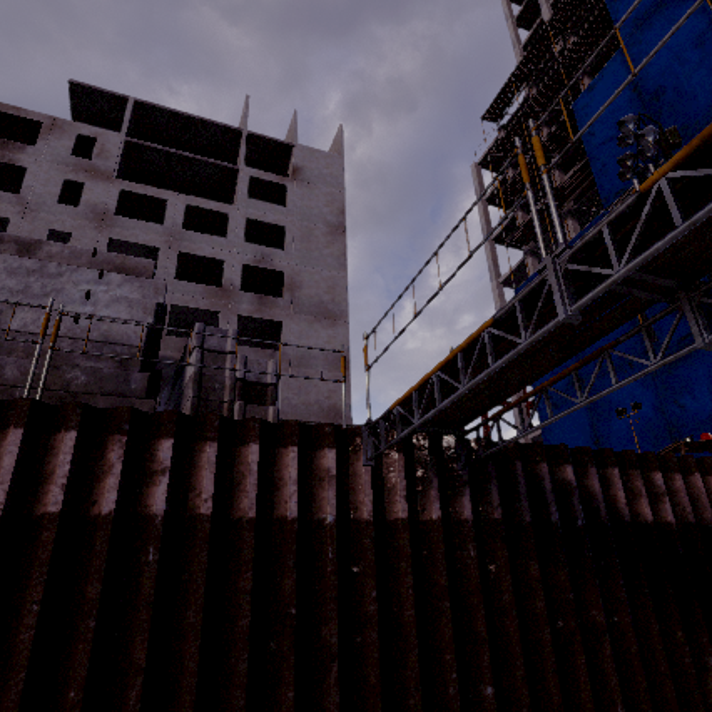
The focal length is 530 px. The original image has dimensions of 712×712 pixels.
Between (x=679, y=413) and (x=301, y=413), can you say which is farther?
(x=301, y=413)

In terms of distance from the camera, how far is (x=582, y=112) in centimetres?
2955

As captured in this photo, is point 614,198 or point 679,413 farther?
point 614,198

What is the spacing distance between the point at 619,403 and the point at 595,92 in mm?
17389

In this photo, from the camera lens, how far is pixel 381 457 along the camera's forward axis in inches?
295

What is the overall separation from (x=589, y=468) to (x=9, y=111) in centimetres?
4101

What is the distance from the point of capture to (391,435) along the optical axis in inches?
298

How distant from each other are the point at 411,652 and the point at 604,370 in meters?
22.6

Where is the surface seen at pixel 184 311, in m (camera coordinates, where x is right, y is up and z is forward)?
(-10.87, 2.85, 35.19)

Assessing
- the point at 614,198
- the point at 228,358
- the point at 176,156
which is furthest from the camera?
the point at 176,156

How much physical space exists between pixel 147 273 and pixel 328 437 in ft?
13.5

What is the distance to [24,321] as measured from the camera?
7.18 metres

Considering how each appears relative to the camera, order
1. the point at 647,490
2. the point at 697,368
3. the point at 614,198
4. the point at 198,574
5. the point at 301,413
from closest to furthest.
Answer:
1. the point at 198,574
2. the point at 647,490
3. the point at 697,368
4. the point at 614,198
5. the point at 301,413

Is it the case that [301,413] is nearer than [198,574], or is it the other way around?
[198,574]

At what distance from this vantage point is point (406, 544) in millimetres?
6906

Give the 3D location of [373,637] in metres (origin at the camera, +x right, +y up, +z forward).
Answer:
(0.23, -3.29, 6.27)

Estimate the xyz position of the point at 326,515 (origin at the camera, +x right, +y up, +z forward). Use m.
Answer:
(-0.34, -1.99, 6.72)

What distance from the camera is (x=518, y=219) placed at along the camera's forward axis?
37.1 m

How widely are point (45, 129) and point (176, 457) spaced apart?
37.7m

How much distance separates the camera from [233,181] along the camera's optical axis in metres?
41.3

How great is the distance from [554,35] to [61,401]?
3951 centimetres

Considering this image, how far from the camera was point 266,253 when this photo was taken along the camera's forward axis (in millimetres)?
37621

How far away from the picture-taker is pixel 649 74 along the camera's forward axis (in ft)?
82.7
